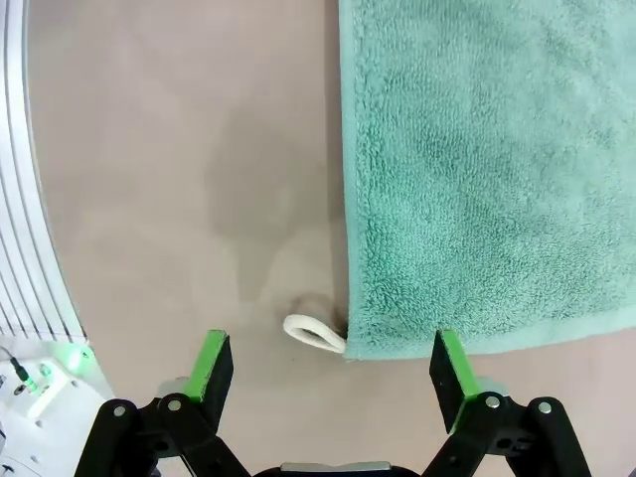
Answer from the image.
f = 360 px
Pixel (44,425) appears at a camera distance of 28.4 cm.
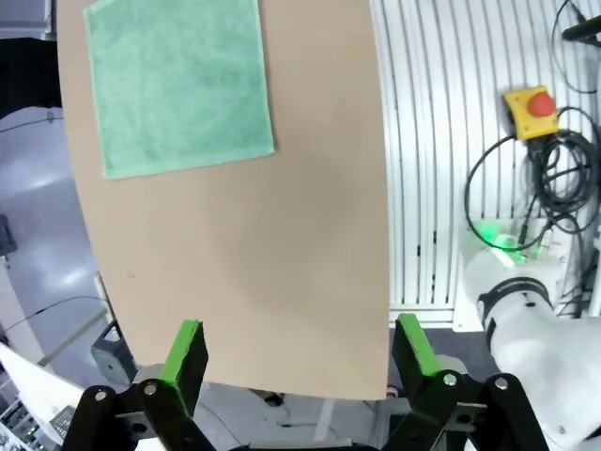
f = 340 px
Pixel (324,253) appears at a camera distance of 50.9 cm.
